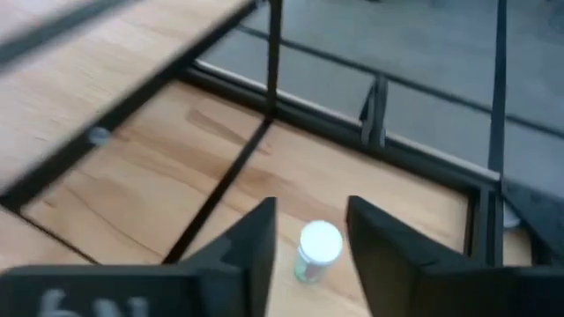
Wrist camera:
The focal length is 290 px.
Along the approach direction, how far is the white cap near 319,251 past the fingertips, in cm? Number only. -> 4.3
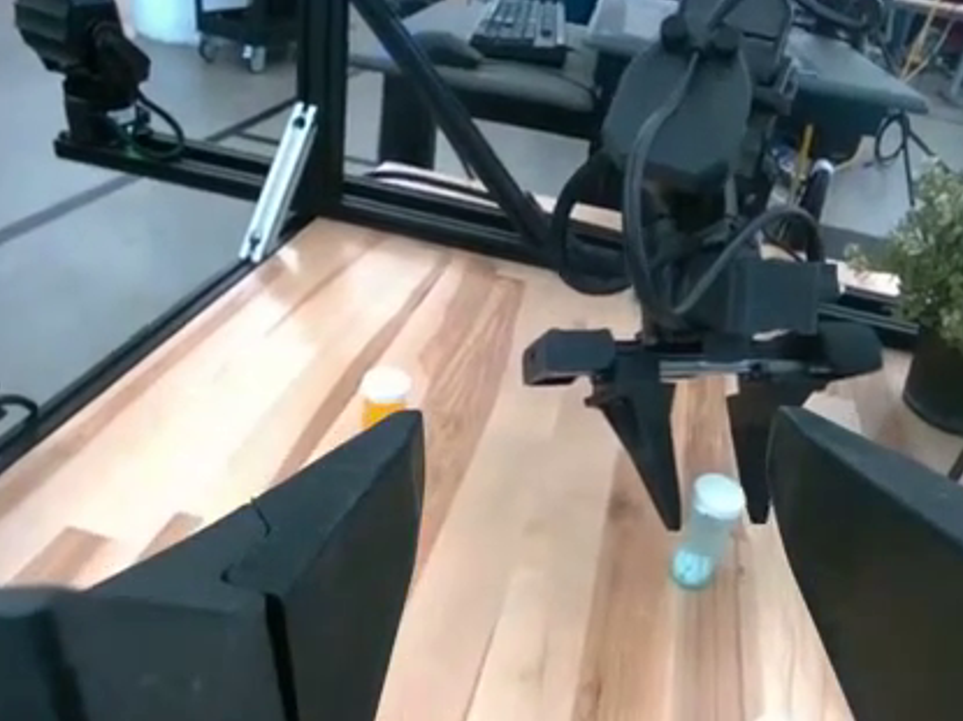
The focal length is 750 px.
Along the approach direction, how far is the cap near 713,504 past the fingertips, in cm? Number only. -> 22.3
